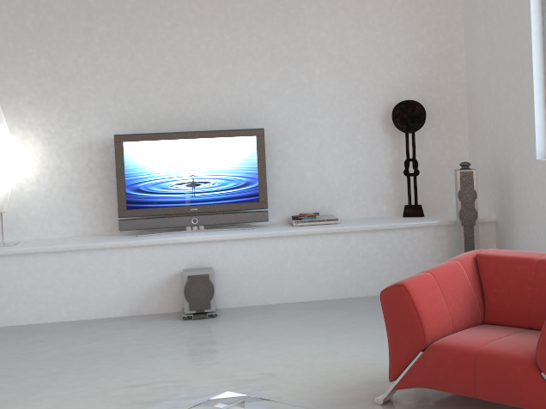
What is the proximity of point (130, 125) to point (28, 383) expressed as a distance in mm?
2890

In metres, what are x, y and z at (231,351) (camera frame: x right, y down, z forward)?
(-0.29, 1.02, 5.41)

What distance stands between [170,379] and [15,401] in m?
0.90

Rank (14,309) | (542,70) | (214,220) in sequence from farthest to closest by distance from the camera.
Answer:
(214,220)
(14,309)
(542,70)

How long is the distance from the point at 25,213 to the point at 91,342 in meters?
1.80

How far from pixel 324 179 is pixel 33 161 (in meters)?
2.71

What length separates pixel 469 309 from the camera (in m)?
4.24

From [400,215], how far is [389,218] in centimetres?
22

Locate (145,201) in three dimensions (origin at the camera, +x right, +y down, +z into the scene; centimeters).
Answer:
(-115, -3, 699)

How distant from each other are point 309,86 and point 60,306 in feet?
9.89

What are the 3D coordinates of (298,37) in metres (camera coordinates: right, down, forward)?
(0.24, -1.62, 7.26)

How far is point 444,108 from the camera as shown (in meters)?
7.48

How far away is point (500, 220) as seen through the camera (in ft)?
22.6

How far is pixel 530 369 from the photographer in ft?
11.5

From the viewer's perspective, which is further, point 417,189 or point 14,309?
point 417,189

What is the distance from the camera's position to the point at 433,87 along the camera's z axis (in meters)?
7.45

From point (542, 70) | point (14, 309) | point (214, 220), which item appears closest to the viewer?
point (542, 70)

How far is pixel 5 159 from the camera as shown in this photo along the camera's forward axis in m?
6.72

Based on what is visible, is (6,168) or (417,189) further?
(417,189)

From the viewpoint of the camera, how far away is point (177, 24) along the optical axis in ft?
23.4

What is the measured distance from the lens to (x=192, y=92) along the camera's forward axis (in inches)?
283

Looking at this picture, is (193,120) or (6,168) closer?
(6,168)

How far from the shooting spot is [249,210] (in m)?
7.34
